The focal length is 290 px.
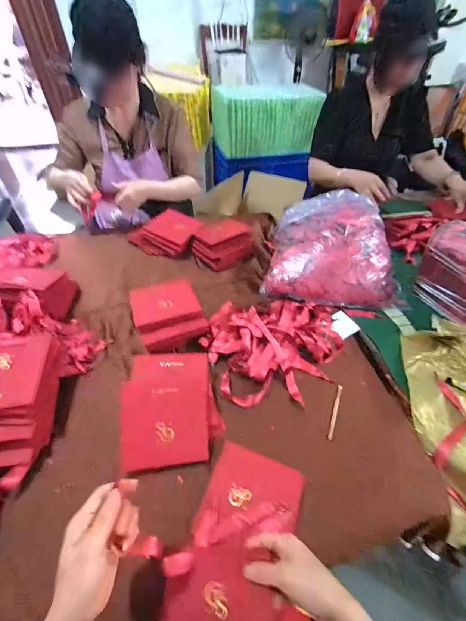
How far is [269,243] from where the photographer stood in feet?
3.07

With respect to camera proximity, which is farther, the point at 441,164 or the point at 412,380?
the point at 441,164

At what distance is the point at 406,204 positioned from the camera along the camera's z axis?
1657 mm

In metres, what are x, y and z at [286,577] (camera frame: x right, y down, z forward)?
(0.062, 0.308, 0.340)

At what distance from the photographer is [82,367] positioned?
0.60 m

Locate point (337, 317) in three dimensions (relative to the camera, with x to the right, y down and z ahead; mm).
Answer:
(270, 17, 761)

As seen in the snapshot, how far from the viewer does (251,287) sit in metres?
0.80

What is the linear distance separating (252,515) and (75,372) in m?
0.42

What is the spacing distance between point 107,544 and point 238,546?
18.5cm

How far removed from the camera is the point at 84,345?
0.64m

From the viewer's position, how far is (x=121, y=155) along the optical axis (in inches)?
41.29

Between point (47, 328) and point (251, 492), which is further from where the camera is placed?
point (47, 328)

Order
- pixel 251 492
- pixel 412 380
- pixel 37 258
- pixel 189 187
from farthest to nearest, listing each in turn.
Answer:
1. pixel 189 187
2. pixel 37 258
3. pixel 412 380
4. pixel 251 492

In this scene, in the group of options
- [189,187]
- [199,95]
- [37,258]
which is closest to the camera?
[37,258]

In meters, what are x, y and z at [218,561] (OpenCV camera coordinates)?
(-0.019, 0.330, 0.387)

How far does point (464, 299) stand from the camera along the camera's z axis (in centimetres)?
70.4

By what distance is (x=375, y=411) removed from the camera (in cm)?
57.5

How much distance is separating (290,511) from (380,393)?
0.30 metres

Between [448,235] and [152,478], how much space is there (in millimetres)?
853

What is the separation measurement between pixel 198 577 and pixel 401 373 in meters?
0.54

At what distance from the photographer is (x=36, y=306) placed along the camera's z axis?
62.8cm

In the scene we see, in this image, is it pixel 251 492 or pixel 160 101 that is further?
pixel 160 101

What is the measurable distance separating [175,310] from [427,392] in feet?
1.83
